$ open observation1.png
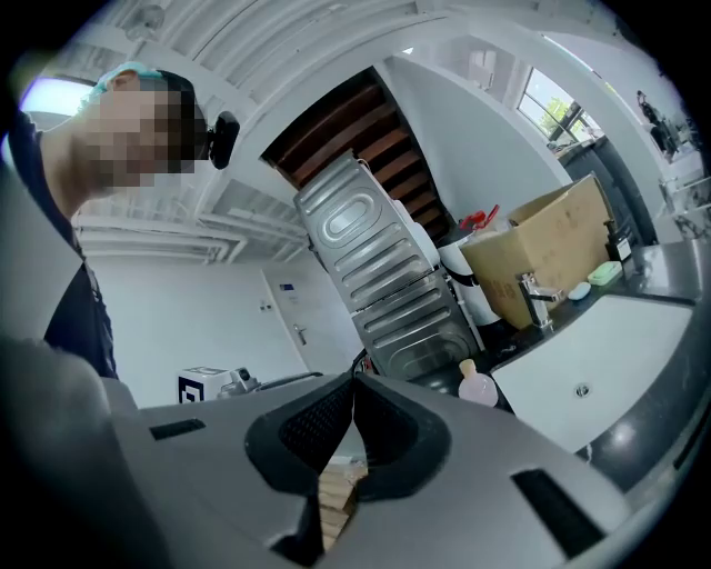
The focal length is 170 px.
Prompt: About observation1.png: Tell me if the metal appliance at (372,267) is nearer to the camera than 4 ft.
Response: Yes.

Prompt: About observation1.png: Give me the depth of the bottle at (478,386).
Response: 0.9 ft.

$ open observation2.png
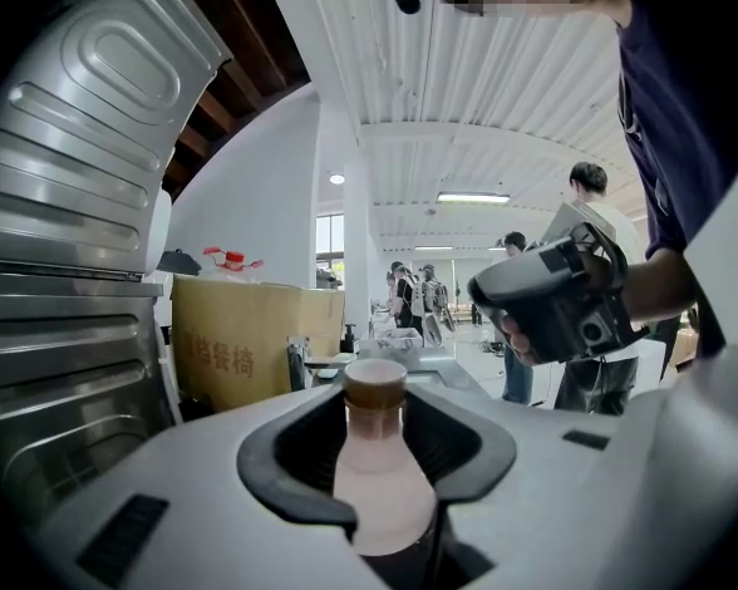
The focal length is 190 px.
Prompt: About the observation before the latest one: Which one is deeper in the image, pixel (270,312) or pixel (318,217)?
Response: Pixel (270,312).

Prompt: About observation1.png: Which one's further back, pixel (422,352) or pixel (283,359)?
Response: Pixel (283,359).

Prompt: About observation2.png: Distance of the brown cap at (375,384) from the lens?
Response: 0.3 ft.

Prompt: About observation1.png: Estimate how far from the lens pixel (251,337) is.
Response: 5.6 ft.

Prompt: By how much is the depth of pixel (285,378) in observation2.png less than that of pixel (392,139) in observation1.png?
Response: 2.8 ft.

